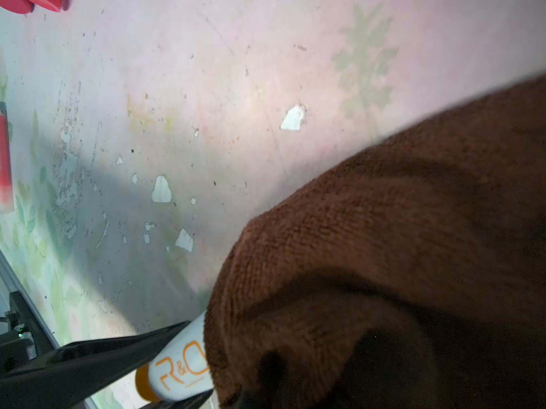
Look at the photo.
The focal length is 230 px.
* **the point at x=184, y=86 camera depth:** 5 in.
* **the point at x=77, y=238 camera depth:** 9 in.
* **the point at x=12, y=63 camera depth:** 11 in.
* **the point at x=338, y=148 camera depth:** 4 in.
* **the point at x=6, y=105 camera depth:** 12 in.
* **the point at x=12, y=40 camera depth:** 11 in.
